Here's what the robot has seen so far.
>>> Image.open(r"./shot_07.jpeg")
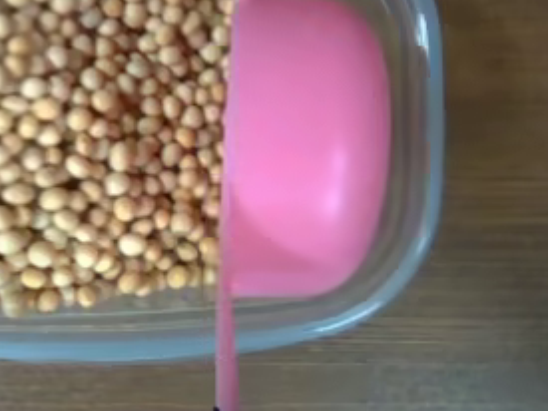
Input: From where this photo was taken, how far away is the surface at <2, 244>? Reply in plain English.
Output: Close to 6.4in.
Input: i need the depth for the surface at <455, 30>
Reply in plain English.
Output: Roughly 9.7in from the viewpoint.
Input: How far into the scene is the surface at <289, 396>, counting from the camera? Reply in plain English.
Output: It's about 9.9in away.
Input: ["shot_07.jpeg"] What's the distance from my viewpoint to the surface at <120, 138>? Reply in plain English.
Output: Approximately 7.1in.
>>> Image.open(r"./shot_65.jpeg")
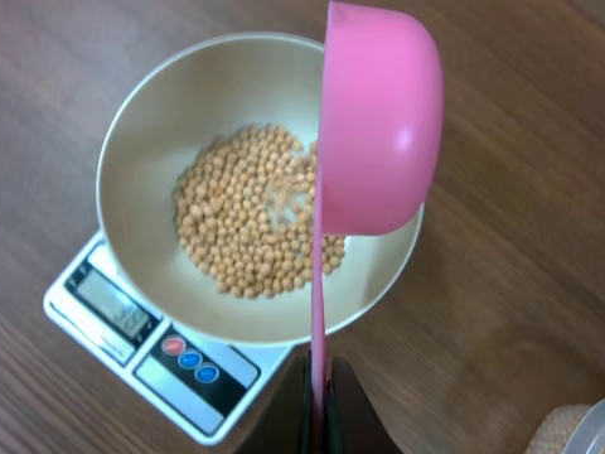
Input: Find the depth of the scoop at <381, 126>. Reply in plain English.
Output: Roughly 3.8in.
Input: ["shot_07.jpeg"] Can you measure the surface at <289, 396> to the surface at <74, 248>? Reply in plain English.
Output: Somewhere around 4.5in.
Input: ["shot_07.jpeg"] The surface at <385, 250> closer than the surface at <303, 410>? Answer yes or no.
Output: yes
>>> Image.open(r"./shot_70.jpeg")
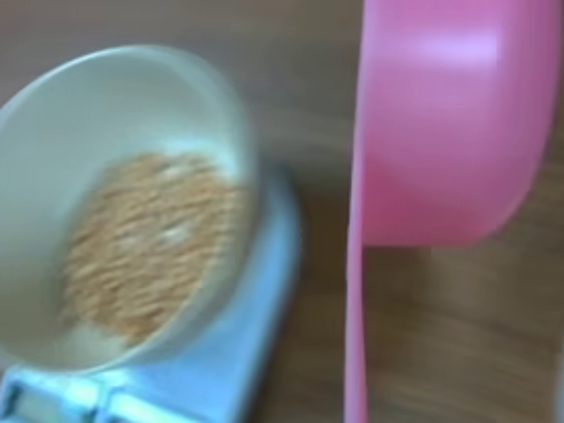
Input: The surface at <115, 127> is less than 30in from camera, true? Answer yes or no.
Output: yes
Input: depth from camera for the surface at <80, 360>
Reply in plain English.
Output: About 13.5in from the camera.
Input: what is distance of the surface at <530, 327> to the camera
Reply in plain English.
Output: Approximately 12.9in.
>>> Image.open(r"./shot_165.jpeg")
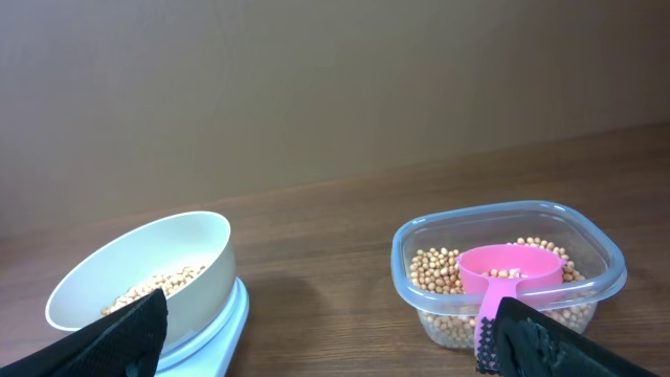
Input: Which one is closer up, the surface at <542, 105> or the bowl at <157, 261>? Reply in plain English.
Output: Should be the bowl at <157, 261>.
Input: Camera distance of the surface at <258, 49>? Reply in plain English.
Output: I'd estimate 21.8in.
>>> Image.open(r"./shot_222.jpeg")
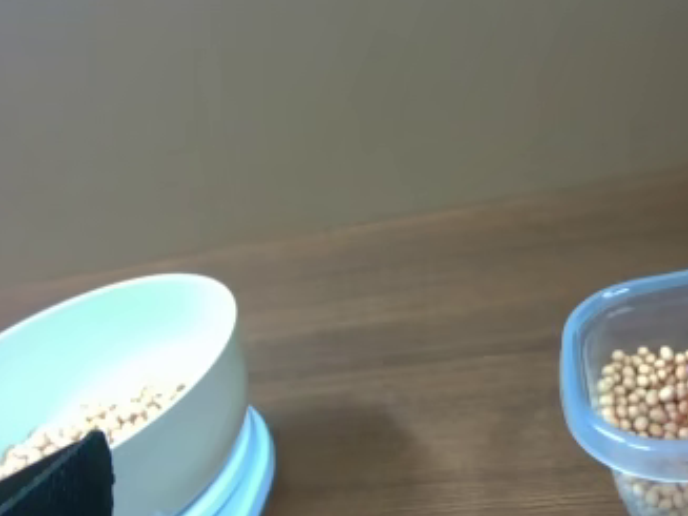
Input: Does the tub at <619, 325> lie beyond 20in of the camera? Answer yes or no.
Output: no
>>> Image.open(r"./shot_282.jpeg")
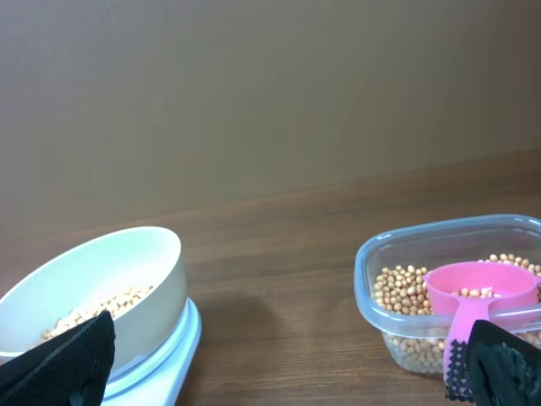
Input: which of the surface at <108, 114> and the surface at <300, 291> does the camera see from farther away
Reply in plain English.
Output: The surface at <108, 114>.
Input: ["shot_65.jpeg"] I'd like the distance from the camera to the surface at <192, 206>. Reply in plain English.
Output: The depth is 10.2in.
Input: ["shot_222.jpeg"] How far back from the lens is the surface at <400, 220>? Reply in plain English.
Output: The surface at <400, 220> sits about 25.4in away.
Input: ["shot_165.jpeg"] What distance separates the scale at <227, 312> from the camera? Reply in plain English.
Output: Maybe 12.9in.
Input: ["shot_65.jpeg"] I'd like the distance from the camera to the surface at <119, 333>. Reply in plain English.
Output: The surface at <119, 333> sits about 10.8in away.
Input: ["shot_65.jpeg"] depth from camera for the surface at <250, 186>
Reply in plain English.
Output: Roughly 10.3in.
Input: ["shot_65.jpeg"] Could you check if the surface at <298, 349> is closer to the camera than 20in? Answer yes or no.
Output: yes
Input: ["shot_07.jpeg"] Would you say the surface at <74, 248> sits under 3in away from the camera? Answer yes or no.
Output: no
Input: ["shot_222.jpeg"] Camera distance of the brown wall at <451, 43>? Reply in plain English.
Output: That's 22.0in.
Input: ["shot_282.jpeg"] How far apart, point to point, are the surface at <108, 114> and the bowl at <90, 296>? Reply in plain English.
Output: ~13.7in
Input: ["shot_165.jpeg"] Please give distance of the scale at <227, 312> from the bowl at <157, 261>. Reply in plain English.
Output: I get 4.9in.
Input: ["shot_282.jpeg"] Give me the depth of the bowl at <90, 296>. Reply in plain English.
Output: Roughly 15.6in.
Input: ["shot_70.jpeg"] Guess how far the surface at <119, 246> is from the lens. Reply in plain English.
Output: That's 14.9in.
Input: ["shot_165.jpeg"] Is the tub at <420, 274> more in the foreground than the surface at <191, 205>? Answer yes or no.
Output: yes
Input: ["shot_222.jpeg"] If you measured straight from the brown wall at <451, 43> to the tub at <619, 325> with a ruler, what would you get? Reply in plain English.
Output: Best guess: 13.0in.
